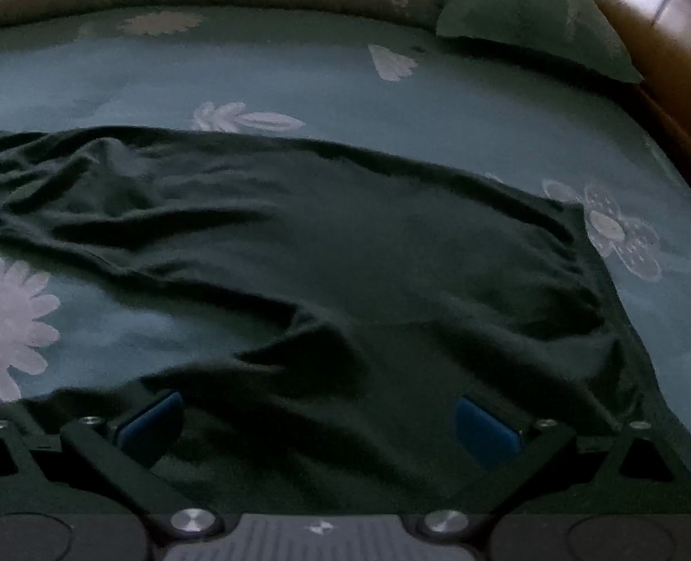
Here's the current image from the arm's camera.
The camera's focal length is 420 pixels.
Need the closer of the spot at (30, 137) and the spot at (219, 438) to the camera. The spot at (219, 438)
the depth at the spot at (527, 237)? Roughly 34.6 centimetres
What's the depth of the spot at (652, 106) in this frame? Roughly 63.7 centimetres
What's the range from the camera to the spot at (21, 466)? Roughly 5.8 centimetres
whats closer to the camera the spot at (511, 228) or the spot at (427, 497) The spot at (427, 497)
